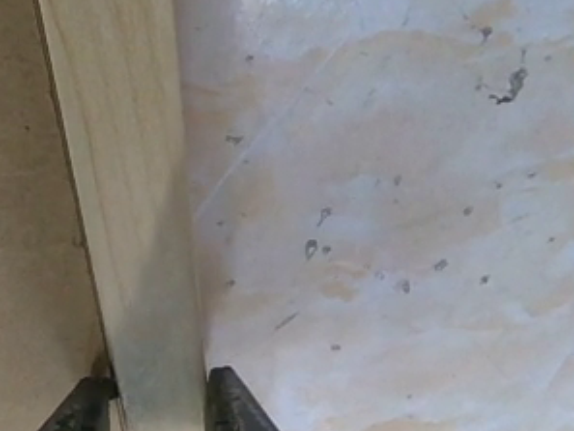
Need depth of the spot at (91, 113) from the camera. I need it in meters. roughly 0.111 meters
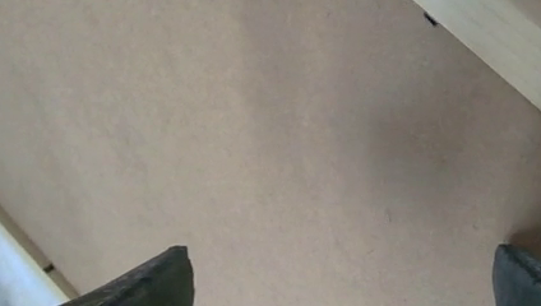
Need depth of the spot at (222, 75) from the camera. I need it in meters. roughly 0.200 meters
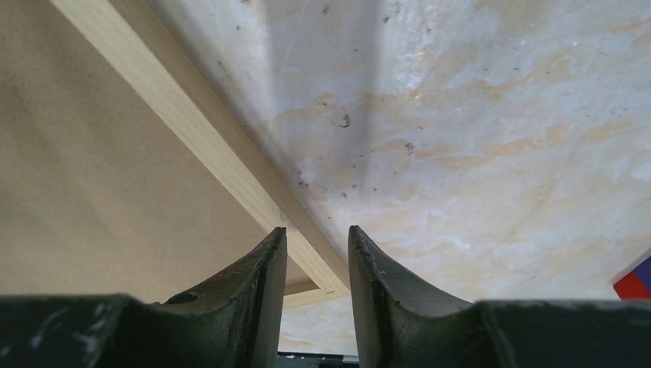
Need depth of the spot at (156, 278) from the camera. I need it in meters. roughly 0.209 meters
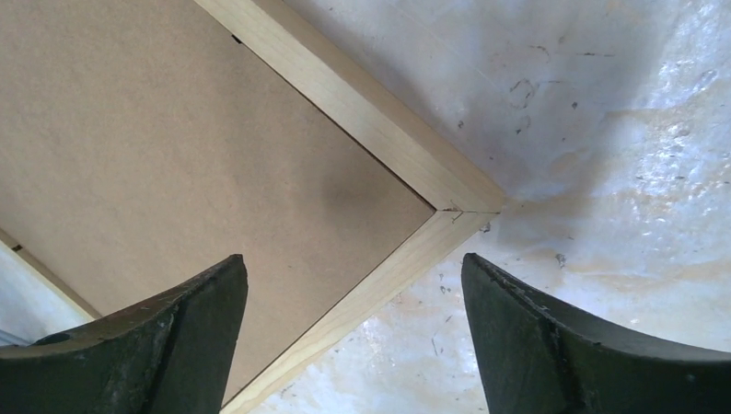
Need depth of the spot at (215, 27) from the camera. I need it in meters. roughly 0.150 meters
